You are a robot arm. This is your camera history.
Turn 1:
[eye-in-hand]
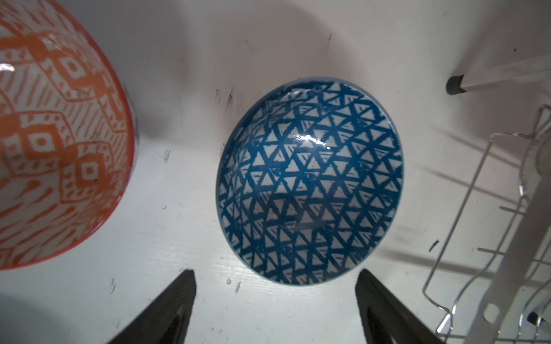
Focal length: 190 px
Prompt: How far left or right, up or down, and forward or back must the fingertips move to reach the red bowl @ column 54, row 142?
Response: 13.5cm left, 4.7cm up, 5.4cm forward

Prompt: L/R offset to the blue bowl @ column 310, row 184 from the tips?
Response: 3.1cm right

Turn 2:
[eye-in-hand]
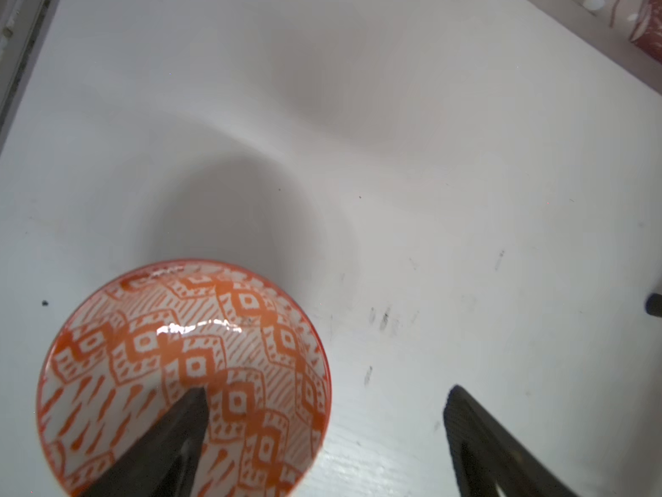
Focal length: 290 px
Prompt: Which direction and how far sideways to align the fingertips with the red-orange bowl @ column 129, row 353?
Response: 8.3cm left

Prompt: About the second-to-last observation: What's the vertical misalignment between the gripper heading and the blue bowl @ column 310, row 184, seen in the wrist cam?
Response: 0.4cm up

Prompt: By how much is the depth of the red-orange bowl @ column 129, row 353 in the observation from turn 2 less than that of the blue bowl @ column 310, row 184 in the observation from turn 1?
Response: 3.7cm

